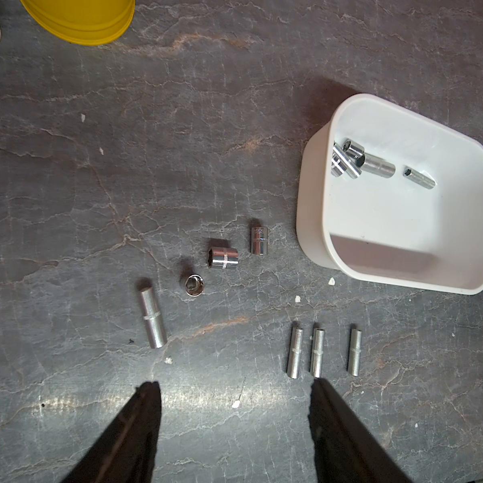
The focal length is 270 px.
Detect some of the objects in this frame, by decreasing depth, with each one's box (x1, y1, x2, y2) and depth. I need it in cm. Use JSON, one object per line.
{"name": "silver metal socket", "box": [403, 166, 436, 189], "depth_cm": 35.2}
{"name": "silver metal socket", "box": [359, 153, 396, 178], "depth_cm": 32.7}
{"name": "silver metal socket", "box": [333, 143, 361, 179], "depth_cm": 31.4}
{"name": "silver metal socket", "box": [347, 327, 362, 377], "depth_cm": 31.0}
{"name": "silver metal socket", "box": [331, 155, 347, 177], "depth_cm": 30.6}
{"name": "silver metal socket", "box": [310, 328, 324, 378], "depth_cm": 29.1}
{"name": "silver metal socket", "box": [287, 326, 303, 379], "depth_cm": 28.2}
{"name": "silver metal socket", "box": [251, 226, 269, 255], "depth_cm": 26.8}
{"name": "silver metal socket", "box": [208, 247, 238, 269], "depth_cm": 25.0}
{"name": "silver metal socket", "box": [182, 274, 204, 297], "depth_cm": 23.6}
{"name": "silver metal socket", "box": [140, 287, 167, 349], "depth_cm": 23.1}
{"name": "yellow bucket", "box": [21, 0, 135, 45], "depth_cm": 21.5}

